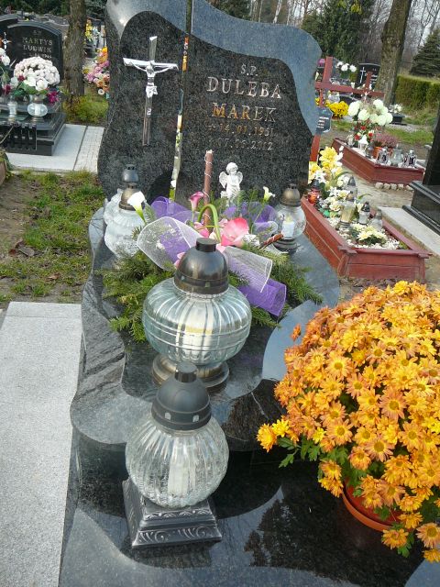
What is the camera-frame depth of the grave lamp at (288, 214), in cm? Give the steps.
Edge pixels: (291, 184), (289, 253)
Physical span parallel to the image plane ≈ 28.4 cm
Span in the image = sqrt((291 - 289)^2 + (253 - 184)^2) = 69 px
Focal length ≈ 590 px
Distance = focal length * physical span / span in the image = 590 * 28.4 / 69 = 242.8 cm
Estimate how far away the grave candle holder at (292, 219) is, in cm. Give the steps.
Edge pixels: (291, 184), (290, 253)
Physical span parallel to the image plane ≈ 28.4 cm
Span in the image = sqrt((291 - 290)^2 + (253 - 184)^2) = 69 px
Distance = focal length * physical span / span in the image = 590 * 28.4 / 69 = 242.8 cm
